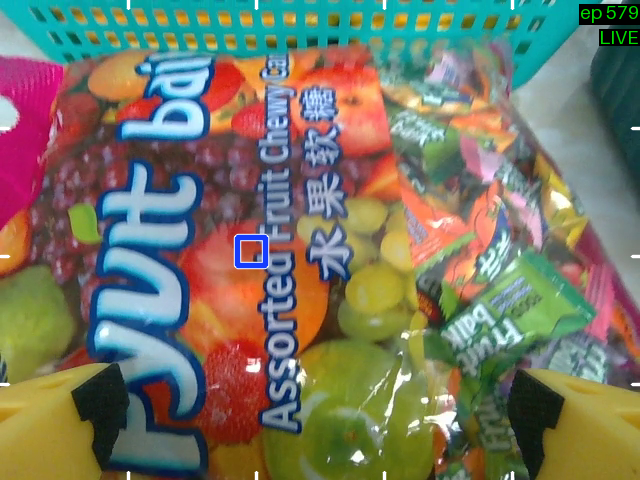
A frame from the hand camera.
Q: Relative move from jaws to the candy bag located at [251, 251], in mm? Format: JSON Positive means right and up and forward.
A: {"right_mm": -18, "up_mm": 22, "forward_mm": 27}
